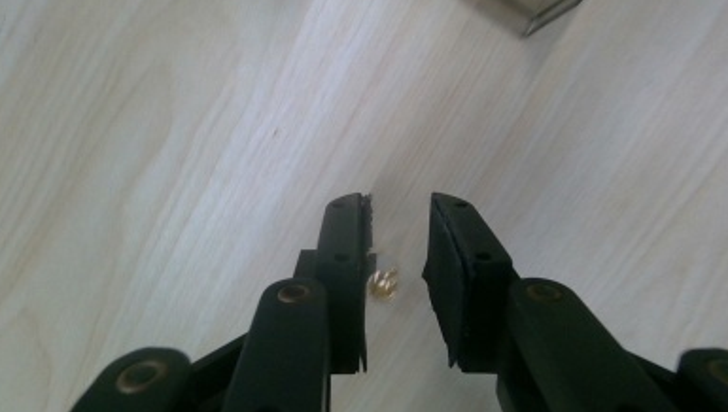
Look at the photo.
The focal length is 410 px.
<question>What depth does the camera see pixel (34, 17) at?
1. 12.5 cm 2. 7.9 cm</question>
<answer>1</answer>
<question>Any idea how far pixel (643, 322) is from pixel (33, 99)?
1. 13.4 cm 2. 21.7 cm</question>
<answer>2</answer>
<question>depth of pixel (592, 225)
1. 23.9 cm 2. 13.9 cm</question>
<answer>2</answer>
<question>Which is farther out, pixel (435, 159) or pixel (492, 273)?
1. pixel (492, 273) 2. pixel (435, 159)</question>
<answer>2</answer>
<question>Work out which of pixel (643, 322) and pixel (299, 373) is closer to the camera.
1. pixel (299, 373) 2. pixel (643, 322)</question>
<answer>1</answer>
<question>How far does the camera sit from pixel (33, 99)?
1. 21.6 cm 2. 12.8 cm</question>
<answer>2</answer>
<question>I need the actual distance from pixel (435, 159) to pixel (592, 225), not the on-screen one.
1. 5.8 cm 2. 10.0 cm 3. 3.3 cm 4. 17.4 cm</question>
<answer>1</answer>
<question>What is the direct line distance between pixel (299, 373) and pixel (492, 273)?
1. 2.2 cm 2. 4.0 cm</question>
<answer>2</answer>
